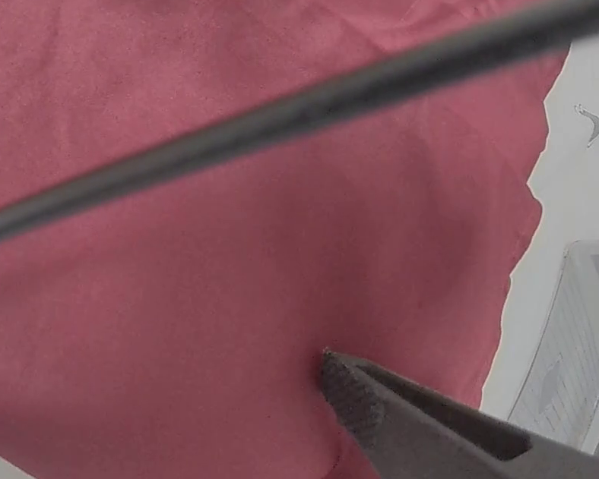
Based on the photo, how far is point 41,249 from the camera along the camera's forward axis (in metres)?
0.07

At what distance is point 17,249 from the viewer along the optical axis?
0.07m

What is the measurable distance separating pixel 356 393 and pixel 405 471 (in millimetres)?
21

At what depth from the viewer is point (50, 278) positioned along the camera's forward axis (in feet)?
0.23

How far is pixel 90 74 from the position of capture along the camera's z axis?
0.07m

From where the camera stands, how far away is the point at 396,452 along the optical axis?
0.270 feet

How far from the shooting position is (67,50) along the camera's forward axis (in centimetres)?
7.0

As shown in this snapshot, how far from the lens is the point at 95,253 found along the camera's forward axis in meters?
0.07

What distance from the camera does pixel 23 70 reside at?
0.07m

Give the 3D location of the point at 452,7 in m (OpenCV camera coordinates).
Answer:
(0.079, -0.102, 0.171)

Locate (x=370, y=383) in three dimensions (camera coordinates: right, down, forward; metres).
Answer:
(0.017, 0.032, 0.091)

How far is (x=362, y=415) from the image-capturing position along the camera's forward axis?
0.306 feet

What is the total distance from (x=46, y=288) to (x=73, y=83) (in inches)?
1.80

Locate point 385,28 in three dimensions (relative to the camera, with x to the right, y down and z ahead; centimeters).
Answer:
(3.7, -7.6, 14.1)
